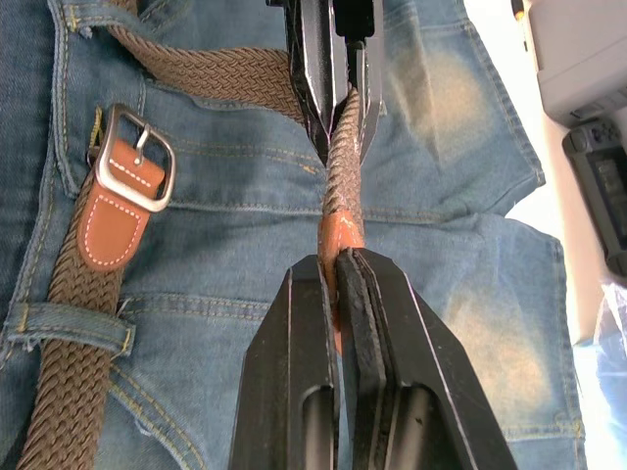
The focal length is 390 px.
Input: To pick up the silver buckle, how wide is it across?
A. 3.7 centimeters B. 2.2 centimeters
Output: A. 3.7 centimeters
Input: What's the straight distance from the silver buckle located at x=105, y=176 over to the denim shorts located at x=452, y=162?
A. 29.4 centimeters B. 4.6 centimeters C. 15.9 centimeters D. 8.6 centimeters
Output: A. 29.4 centimeters
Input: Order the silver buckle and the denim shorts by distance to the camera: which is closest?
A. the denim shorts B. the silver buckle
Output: B. the silver buckle
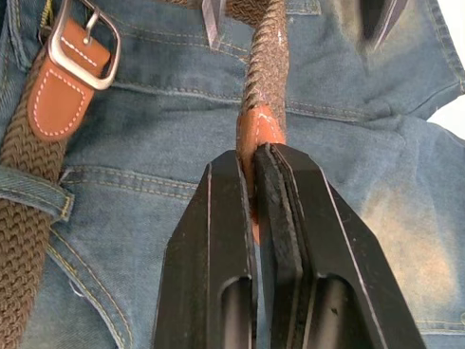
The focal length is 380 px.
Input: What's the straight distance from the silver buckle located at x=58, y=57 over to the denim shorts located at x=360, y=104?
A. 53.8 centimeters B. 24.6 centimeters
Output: B. 24.6 centimeters
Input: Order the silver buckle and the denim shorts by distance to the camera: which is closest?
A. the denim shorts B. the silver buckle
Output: B. the silver buckle
